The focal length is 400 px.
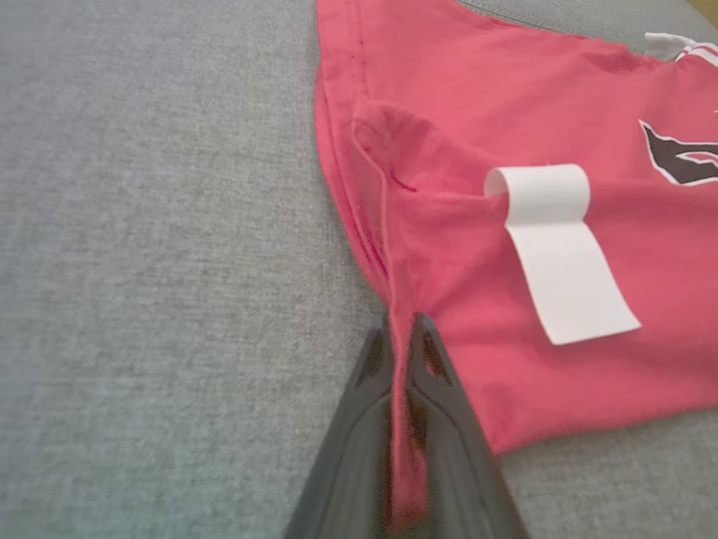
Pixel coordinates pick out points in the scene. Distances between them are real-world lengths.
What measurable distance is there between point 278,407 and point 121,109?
103 millimetres

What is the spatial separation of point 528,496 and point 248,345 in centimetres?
7.0

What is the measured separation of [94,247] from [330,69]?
10.0cm

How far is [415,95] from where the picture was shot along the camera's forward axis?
0.545 ft

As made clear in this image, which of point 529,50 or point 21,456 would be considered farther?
point 529,50

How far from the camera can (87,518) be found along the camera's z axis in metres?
0.069

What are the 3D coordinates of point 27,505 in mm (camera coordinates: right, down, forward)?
(-57, 40, 69)

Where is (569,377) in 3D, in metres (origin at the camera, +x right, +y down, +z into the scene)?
(0.054, 0.028, 0.096)

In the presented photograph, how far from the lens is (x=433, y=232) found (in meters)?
0.113

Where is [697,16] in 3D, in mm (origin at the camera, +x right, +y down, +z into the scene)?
(491, -372, 533)

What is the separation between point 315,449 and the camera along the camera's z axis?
8.0cm

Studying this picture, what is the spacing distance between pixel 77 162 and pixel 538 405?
0.133m

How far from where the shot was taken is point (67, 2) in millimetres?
165

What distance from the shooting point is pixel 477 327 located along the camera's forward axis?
10.0 centimetres

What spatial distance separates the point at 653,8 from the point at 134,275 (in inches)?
25.94

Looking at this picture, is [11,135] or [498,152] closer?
[11,135]

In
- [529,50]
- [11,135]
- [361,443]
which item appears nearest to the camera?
[361,443]

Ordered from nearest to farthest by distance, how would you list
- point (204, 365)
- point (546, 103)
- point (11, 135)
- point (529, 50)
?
point (204, 365) → point (11, 135) → point (546, 103) → point (529, 50)

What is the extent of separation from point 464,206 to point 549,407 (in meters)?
0.059

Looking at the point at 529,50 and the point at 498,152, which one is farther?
the point at 529,50

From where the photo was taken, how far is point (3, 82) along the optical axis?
12.9cm

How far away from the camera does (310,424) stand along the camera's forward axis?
0.271ft

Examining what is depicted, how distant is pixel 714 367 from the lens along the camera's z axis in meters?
0.103
